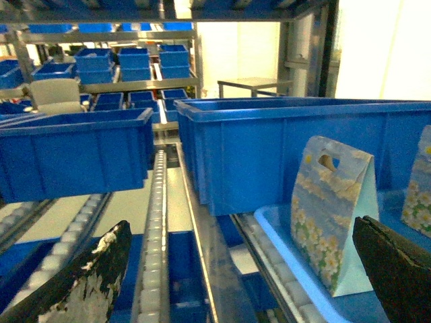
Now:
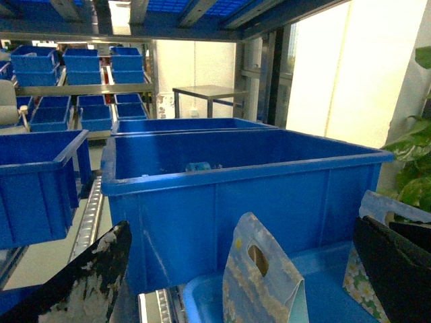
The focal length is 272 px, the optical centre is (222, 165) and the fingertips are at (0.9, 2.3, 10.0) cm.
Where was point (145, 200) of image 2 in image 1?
[226, 129]
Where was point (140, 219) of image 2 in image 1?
[222, 146]
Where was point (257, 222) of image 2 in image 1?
[325, 138]
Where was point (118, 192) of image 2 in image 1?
[206, 119]
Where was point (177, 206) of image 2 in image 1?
[251, 136]
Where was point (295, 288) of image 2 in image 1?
[365, 164]
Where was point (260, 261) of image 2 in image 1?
[331, 164]
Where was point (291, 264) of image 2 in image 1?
[360, 151]
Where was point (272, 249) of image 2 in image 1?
[341, 150]
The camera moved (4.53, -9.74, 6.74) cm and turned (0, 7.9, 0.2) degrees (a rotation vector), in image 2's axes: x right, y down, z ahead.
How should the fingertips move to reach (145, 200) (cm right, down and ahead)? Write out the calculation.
Match in image 1: (226, 129)
Lens distortion: small
Corrected for the turn = (226, 129) rotated by (0, -7.9, -0.2) degrees = (188, 129)
Parallax in y = 129 - 200 = -71 px
Pixels from centre = 129 - 165 = -36 px
Depth = (focal length * move down - pixels from centre * move ahead) / parallax = (272 * (-9.74) - (-36) * 6.74) / (-71) = (-2649.28 - (-242.64)) / (-71) = -2406.64 / (-71) = 33.9 cm
Right of the camera = (x - centre x) * depth / focal length = (145 - 222) * 33.9 / 272 = -9.6 cm
Down from the camera = (y - centre y) * depth / focal length = (200 - 165) * 33.9 / 272 = 4.4 cm
From the fingertips = (right, down, depth) - fingertips = (-9.6, 4.4, 33.9) - (0.9, 2.3, 10.0) = (-10.5, 2.1, 23.9) cm
Between the fingers? no
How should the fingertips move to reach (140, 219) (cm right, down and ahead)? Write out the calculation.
Match in image 1: (222, 146)
Lens distortion: small
Corrected for the turn = (222, 146) rotated by (0, -7.9, -0.2) degrees = (184, 146)
Parallax in y = 146 - 219 = -73 px
Pixels from centre = 146 - 165 = -19 px
Depth = (focal length * move down - pixels from centre * move ahead) / parallax = (272 * (-9.74) - (-19) * 6.74) / (-73) = (-2649.28 - (-128.06)) / (-73) = -2521.22 / (-73) = 34.5 cm
Right of the camera = (x - centre x) * depth / focal length = (140 - 222) * 34.5 / 272 = -10.4 cm
Down from the camera = (y - centre y) * depth / focal length = (219 - 165) * 34.5 / 272 = 6.8 cm
From the fingertips = (right, down, depth) - fingertips = (-10.4, 6.8, 34.5) - (0.9, 2.3, 10.0) = (-11.3, 4.5, 24.5) cm
Between the fingers? no
